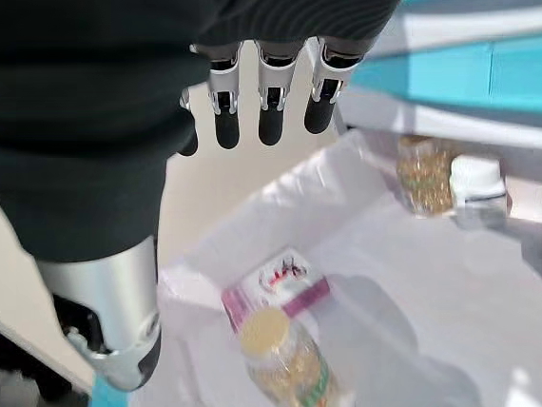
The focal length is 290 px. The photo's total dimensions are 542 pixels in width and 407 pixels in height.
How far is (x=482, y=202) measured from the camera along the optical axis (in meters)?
0.288

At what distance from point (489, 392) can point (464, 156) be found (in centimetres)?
19.1

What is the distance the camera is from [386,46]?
26.6 centimetres

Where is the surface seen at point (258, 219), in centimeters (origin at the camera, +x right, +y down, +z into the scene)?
(-1.6, 1.9, 33.9)

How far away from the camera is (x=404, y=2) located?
0.228 metres

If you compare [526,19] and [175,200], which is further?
[175,200]

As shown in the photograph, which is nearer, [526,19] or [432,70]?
[526,19]

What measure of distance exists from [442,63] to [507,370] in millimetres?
215

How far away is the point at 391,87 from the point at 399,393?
0.836 feet

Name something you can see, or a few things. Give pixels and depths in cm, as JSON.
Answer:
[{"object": "bottle", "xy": [289, 362], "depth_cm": 19.8}, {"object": "pink box", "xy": [273, 286], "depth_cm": 29.9}]

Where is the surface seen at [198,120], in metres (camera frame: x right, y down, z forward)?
(-0.135, -0.152, 0.532)

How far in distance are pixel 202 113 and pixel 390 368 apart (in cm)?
47.3

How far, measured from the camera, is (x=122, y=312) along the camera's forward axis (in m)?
0.066

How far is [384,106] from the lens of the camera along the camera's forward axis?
1.011ft

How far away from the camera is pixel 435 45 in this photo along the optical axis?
22.4 centimetres

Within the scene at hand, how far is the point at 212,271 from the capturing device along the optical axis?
1.090ft

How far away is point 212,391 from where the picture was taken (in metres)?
0.251

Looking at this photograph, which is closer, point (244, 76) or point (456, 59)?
point (456, 59)
